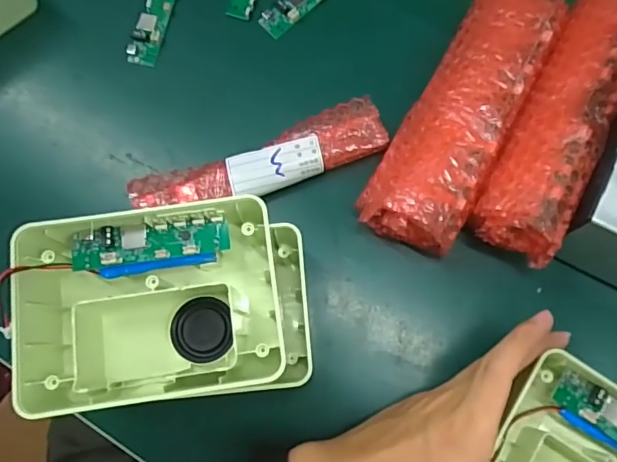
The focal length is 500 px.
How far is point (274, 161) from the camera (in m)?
0.364
